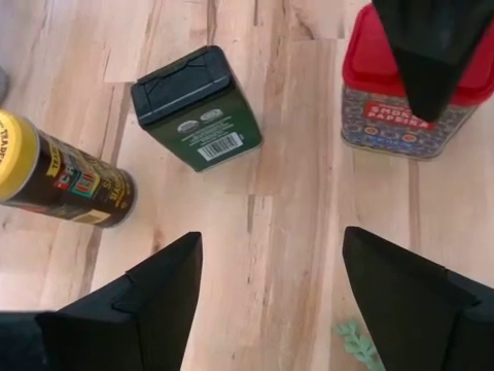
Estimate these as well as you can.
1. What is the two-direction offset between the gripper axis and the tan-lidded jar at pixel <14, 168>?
Left by 12.4cm, up by 0.8cm.
